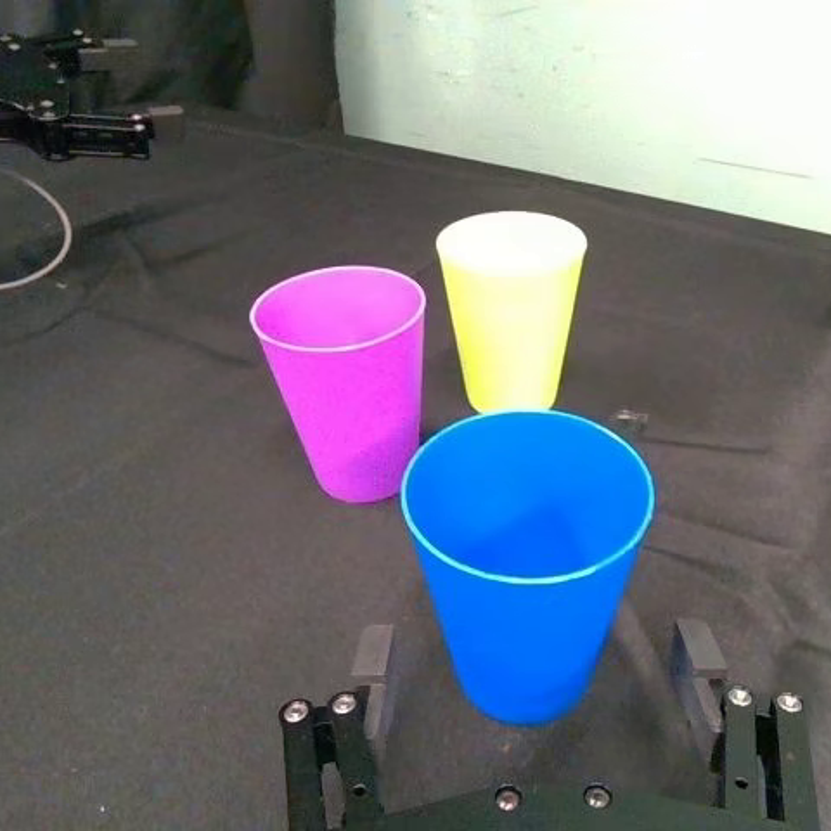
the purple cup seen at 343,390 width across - 0.05 m.
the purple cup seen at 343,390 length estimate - 0.09 m.
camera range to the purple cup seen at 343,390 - 0.24 m.
